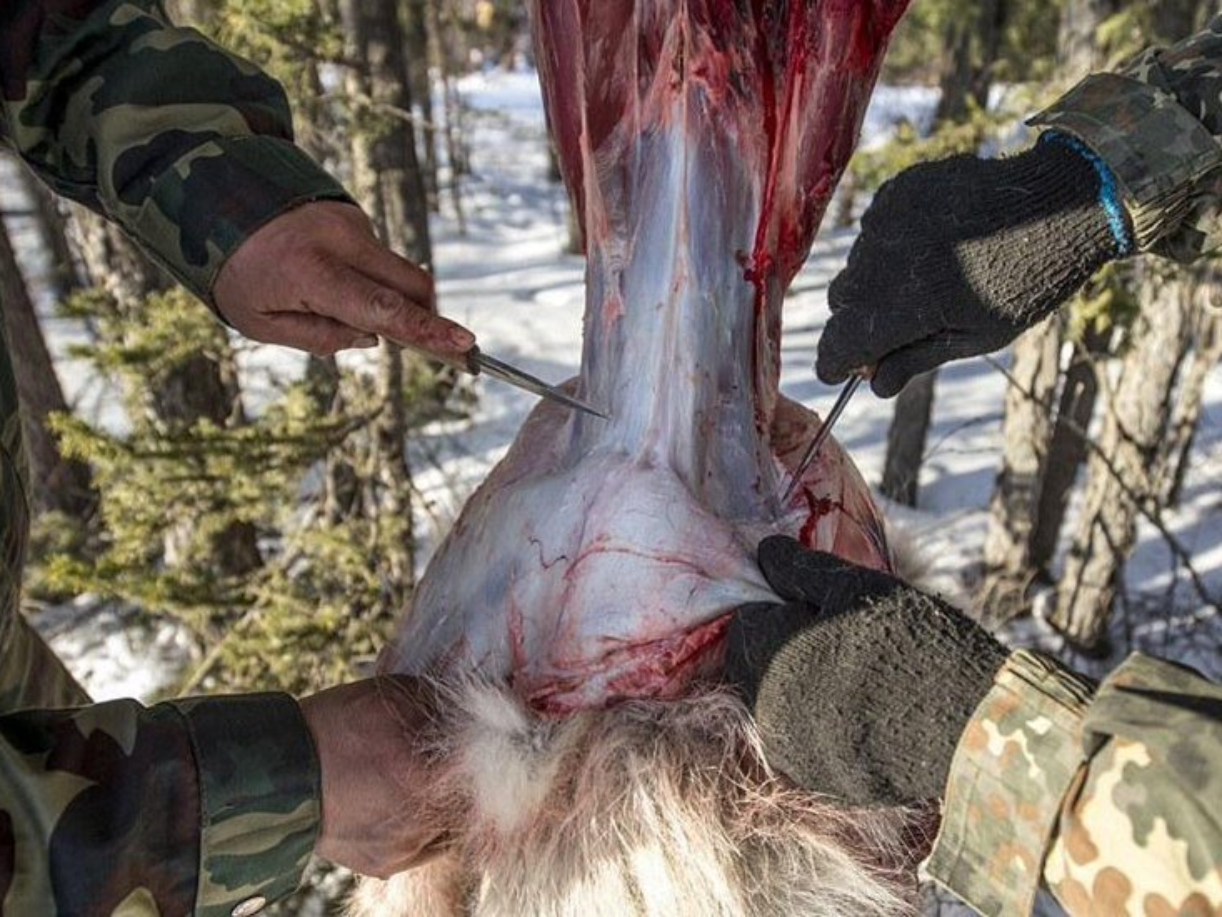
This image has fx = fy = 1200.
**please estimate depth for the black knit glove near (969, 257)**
54.7 centimetres from the camera.

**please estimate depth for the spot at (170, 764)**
43.0 centimetres from the camera.

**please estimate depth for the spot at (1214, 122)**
54.2 centimetres from the camera.

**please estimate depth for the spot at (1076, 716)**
38.5 centimetres from the camera.

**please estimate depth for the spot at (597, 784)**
44.3 centimetres from the camera.

